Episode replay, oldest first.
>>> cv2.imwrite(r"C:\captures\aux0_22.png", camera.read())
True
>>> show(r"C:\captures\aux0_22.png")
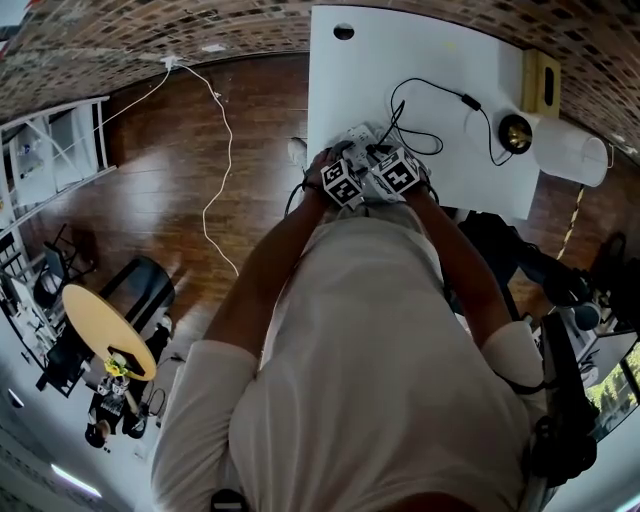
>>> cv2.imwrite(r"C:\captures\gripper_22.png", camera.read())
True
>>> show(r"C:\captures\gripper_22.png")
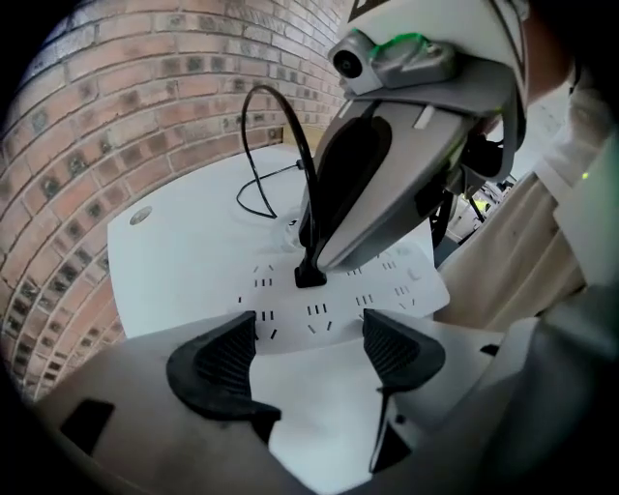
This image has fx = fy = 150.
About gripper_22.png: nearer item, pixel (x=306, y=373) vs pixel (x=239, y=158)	pixel (x=306, y=373)
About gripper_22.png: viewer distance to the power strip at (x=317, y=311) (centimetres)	11
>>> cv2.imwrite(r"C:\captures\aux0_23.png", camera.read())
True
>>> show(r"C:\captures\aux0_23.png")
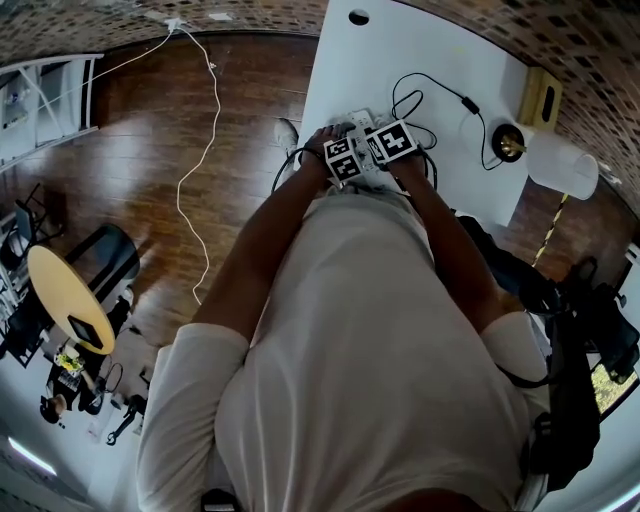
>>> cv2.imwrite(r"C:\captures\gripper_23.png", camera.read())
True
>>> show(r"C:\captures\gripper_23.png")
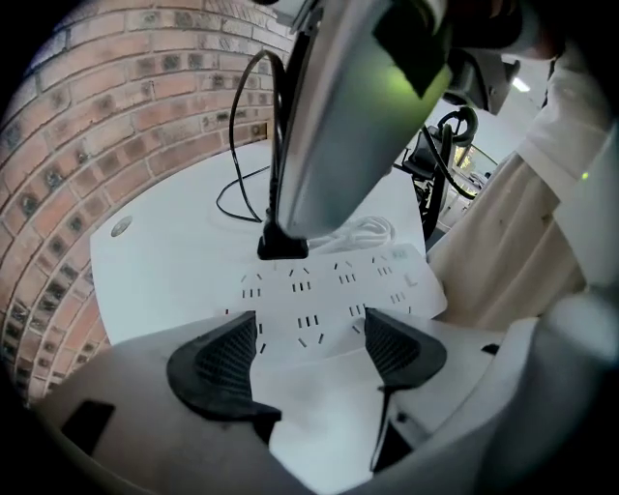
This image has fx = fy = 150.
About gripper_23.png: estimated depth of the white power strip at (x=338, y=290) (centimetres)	13
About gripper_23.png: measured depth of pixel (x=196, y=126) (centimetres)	28
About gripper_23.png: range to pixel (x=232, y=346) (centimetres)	5
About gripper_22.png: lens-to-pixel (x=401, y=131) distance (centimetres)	5
